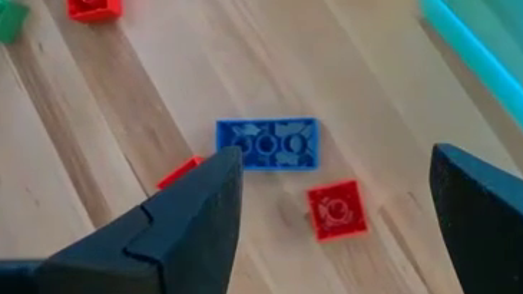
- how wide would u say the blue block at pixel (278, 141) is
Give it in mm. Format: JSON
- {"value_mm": 33}
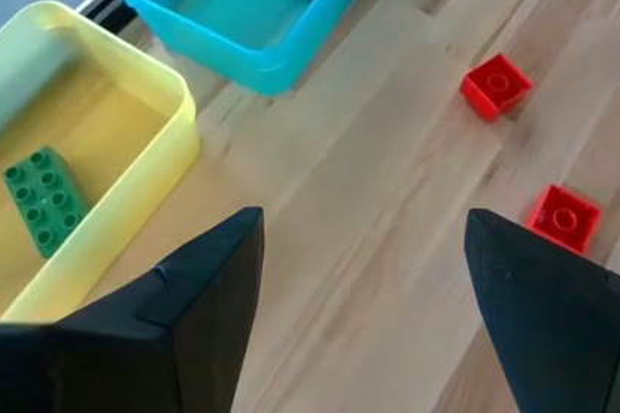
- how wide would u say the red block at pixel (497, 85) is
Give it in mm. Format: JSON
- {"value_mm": 37}
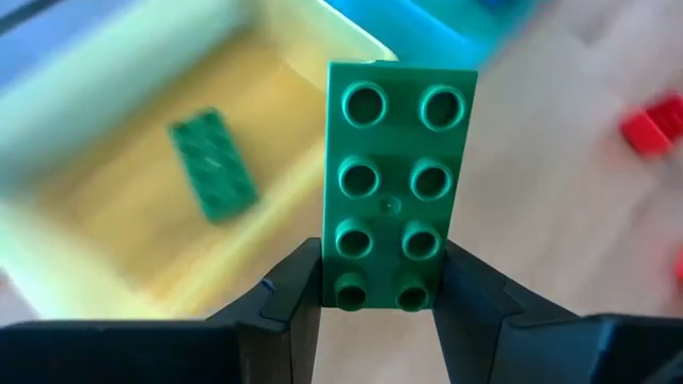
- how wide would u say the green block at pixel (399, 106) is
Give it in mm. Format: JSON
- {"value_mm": 30}
